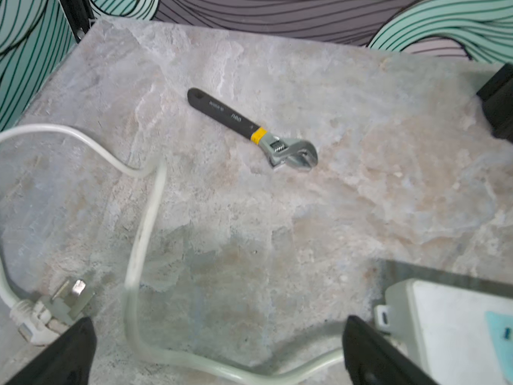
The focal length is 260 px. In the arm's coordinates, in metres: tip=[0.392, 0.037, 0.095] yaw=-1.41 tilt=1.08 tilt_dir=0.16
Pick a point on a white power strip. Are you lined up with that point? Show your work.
White power strip: pixel (502, 349)
Going straight down, the gripper lands at: (214, 349)
Gap right in the picture ~ 0.167 m
Gap up in the picture ~ -0.003 m
Picture right, in the arm's axes = (cos(yaw), sin(yaw)) = (cos(-1.41), sin(-1.41)) = (0.160, -0.987)
Picture up, in the arm's axes = (-sin(yaw), cos(yaw)) = (0.987, 0.160)
Move = gap right * picture right + gap up * picture up = 0.167 * (0.160, -0.987) + (-0.003) * (0.987, 0.160) = (0.024, -0.165) m
Target = tip + move = (0.392, 0.037) + (0.024, -0.165) = (0.416, -0.128) m
Length of the move = sqrt(0.024**2 + (-0.165)**2) = 0.167 m
Lined up (within 0.02 m)? 0.167 >= 0.02, so no
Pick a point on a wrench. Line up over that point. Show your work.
Wrench: pixel (294, 152)
Going straight down, the gripper lands at: (214, 349)
Gap right in the picture ~ 0.076 m
Gap up in the picture ~ 0.151 m
Picture right, in the arm's axes = (cos(yaw), sin(yaw)) = (cos(-1.41), sin(-1.41)) = (0.160, -0.987)
Picture up, in the arm's axes = (-sin(yaw), cos(yaw)) = (0.987, 0.160)
Move = gap right * picture right + gap up * picture up = 0.076 * (0.160, -0.987) + 0.151 * (0.987, 0.160) = (0.161, -0.051) m
Target = tip + move = (0.392, 0.037) + (0.161, -0.051) = (0.553, -0.014) m
Length of the move = sqrt(0.161**2 + (-0.051)**2) = 0.169 m
Lined up to begin with (within 0.02 m)? 0.169 >= 0.02, so no
